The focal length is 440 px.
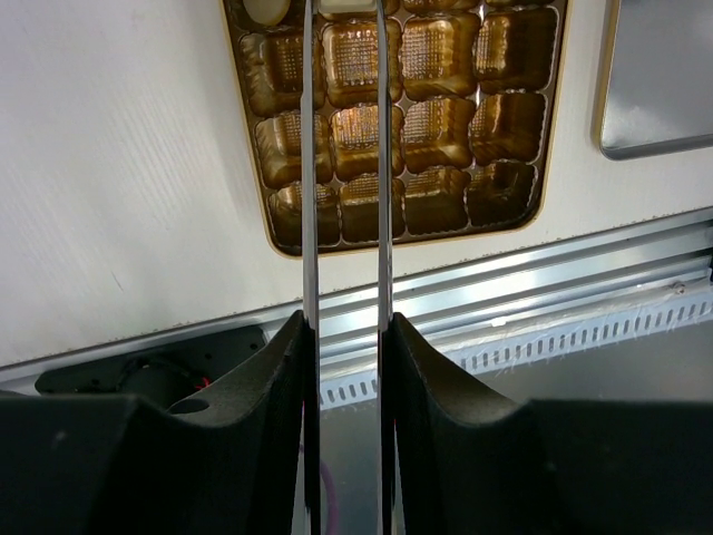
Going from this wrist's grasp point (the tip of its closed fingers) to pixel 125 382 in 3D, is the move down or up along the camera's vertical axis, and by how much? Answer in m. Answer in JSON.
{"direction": "down", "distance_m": 0.075}

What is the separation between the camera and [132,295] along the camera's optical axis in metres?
0.347

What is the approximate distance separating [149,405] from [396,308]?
0.351m

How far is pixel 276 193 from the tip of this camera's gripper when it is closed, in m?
0.145

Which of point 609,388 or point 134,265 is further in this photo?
point 609,388

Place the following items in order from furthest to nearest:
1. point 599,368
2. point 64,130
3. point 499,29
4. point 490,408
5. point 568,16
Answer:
point 599,368 → point 64,130 → point 499,29 → point 568,16 → point 490,408

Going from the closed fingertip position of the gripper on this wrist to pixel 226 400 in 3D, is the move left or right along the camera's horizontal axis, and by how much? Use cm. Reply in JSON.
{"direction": "left", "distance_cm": 2.0}

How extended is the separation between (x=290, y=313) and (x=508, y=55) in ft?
0.825

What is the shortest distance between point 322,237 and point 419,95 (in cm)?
10.5

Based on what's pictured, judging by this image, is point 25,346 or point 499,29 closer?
point 499,29

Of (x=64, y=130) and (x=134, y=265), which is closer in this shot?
(x=64, y=130)

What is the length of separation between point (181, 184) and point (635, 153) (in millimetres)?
339

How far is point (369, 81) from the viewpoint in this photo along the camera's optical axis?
251 mm

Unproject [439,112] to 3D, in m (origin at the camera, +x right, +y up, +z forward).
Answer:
(0.049, 0.095, 0.262)

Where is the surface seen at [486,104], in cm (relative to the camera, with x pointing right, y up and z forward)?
(8.3, 10.7, 28.1)

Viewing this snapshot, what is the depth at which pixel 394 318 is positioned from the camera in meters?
0.136

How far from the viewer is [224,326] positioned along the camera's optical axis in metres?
0.372

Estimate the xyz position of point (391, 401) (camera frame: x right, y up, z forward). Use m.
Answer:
(0.009, -0.035, 0.117)

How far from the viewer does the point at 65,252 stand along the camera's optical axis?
0.322 meters

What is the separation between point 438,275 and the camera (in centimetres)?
37.2

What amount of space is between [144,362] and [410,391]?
34.6 centimetres

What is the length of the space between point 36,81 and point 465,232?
0.934ft

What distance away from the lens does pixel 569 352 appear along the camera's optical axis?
435 mm

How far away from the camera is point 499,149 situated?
0.289m

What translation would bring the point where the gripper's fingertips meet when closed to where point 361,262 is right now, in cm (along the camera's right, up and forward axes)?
(0.7, 2.4, 20.7)

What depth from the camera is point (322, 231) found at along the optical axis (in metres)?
0.287

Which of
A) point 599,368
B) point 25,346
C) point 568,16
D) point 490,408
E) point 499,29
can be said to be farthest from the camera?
point 599,368
